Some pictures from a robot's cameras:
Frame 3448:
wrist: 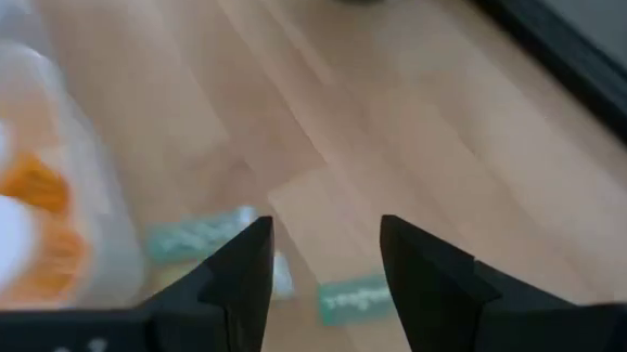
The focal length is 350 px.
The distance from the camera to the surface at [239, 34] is 28.6 cm.
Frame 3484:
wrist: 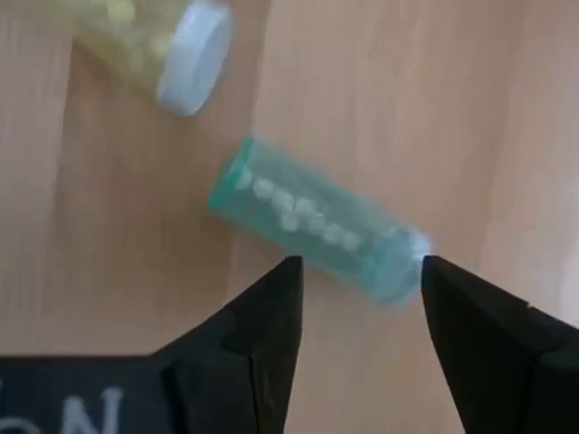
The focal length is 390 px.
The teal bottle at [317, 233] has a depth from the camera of 11.1 cm.
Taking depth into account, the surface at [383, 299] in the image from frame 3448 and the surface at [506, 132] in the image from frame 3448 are 15.5 cm apart.
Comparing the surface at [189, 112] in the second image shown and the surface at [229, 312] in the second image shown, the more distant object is the surface at [189, 112] in the second image shown.
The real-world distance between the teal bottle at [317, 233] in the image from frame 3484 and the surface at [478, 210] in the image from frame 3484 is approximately 7.5 cm.
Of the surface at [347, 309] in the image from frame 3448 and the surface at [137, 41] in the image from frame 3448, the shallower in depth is the surface at [347, 309] in the image from frame 3448.
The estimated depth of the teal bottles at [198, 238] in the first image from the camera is 20.3 cm.
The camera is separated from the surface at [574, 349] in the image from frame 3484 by 5.9 cm.
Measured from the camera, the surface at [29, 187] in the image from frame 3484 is 10.5 cm away.
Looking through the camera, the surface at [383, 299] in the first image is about 21.0 cm away.
